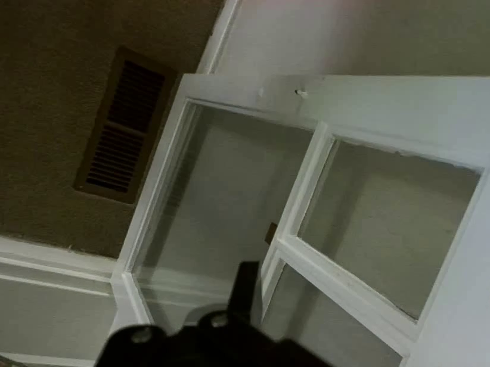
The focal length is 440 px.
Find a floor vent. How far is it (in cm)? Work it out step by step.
Position in the image: (125, 125)
Endpoints: (103, 197), (149, 58)
Apparent size = √((149 − 103)² + (197 − 58)²) = 146 px
True size ≈ 34.1 cm
Distance from the camera = focal length × true size ÷ apparent size = 440 × 34.1 ÷ 146 = 102.8 cm
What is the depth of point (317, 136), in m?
0.44
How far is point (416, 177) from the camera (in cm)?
35.9
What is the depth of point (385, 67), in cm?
51.8
